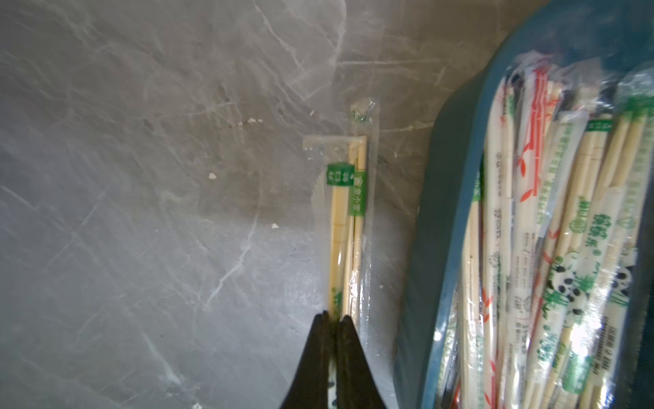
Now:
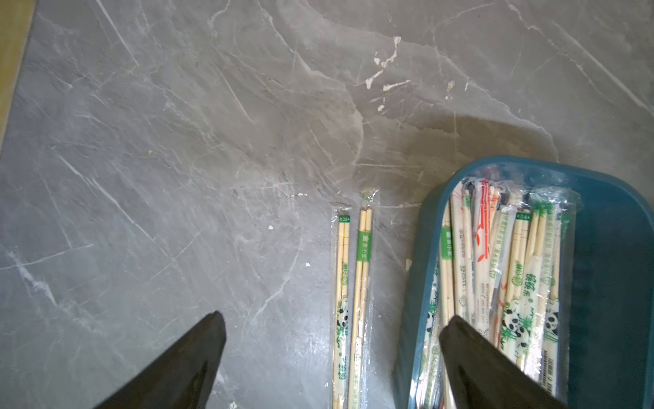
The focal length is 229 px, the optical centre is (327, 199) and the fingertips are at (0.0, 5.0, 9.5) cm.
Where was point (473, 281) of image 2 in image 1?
[513, 230]
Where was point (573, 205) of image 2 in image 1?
out of view
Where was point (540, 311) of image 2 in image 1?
[607, 266]
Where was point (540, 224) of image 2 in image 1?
[631, 135]
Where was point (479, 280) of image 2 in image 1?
[521, 229]
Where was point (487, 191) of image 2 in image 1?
[543, 88]
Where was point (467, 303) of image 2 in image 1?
[500, 262]
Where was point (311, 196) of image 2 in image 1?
[270, 122]
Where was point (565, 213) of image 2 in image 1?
out of view
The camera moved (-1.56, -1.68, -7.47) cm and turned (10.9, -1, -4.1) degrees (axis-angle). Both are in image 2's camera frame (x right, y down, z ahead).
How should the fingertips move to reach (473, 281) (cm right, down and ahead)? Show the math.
Match in image 1: (513, 230)
Lens distortion: small
With the camera's turn undone = (513, 230) rotated by (-10.9, 1, 4.1) degrees = (525, 292)
Shift in x = 525 − 473 = 52 px
Pixels from centre = 525 − 327 = 198 px
Depth = (focal length × move right − pixels from centre × move ahead) ÷ shift = (229 × (-1.56) − 198 × (-7.47)) ÷ 52 = (-357.24 − (-1479.06)) ÷ 52 = 1121.82 ÷ 52 = 21.6 cm
Right of the camera ≈ 13.9 cm
Down from the camera ≈ 7.2 cm
Offset = (right, down, depth) − fingertips = (13.9, 7.2, 21.6) − (0.0, 5.0, 9.5) = (13.9, 2.2, 12.1) cm
Would closing now pinch that exact spot? no
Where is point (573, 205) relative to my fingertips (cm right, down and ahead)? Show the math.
Match in image 1: out of view, so can't triangulate
Depth by eye ≈ 19.2 cm
Right of the camera = (x − centre x) × depth ÷ focal length = (573 − 327) × 19.2 ÷ 229 = 20.6 cm
Down from the camera = (y − centre y) × depth ÷ focal length = (205 − 199) × 19.2 ÷ 229 = 0.5 cm
Offset = (right, down, depth) − fingertips = (20.6, 0.5, 19.2) − (0.0, 5.0, 9.5) = (20.6, -4.5, 9.7) cm
Would closing now pinch that exact spot? no
